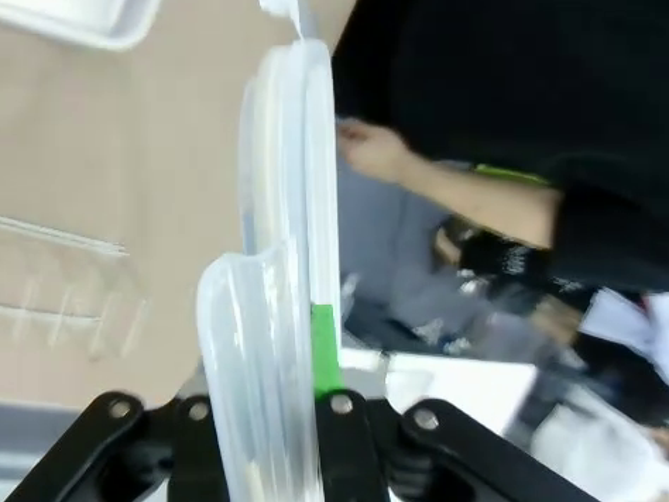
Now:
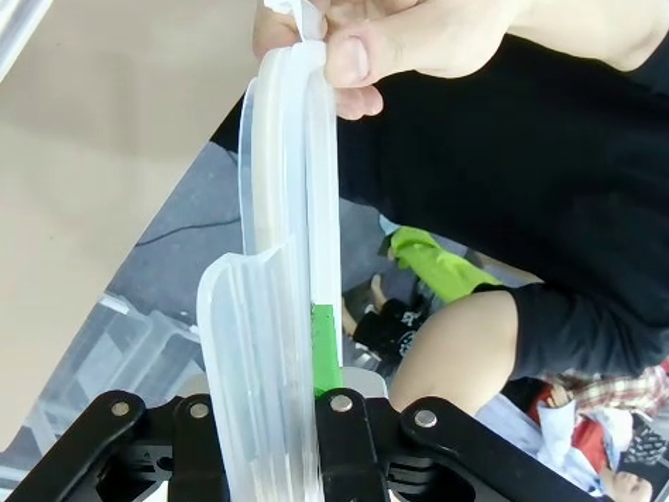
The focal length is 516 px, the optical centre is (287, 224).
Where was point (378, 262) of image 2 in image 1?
hidden
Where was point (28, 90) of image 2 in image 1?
[164, 41]
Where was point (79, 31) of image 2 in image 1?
out of view
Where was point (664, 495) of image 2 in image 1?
out of view
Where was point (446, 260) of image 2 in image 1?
hidden
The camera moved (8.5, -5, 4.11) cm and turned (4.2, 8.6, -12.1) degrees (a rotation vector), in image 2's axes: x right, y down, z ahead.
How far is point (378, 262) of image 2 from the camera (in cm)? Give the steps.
In image 1: hidden, so can't triangulate
Depth by eye ≈ 263.0 cm
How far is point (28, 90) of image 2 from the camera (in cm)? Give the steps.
In image 1: (164, 41)
Lens distortion: too large to triangulate
Depth by eye ≈ 42.5 cm
